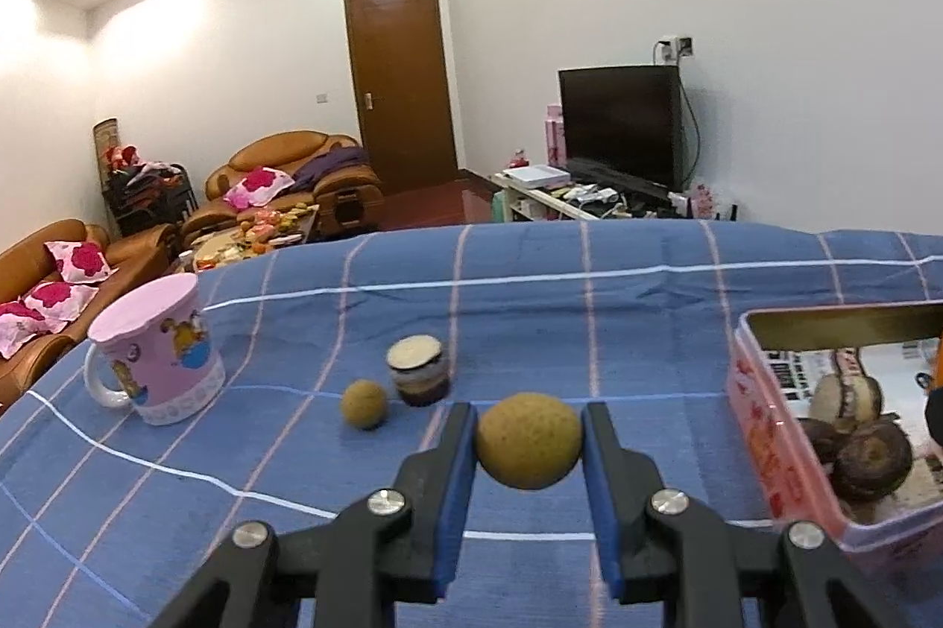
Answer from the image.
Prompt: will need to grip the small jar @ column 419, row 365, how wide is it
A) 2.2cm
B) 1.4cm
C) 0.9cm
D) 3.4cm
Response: D

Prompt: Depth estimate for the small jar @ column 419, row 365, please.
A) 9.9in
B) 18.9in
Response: A

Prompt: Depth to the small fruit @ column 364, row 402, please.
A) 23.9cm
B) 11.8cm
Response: A

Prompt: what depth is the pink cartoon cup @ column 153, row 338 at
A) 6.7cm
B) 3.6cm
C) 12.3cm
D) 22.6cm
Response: D

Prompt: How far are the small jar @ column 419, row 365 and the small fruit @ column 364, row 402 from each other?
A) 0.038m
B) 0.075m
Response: A

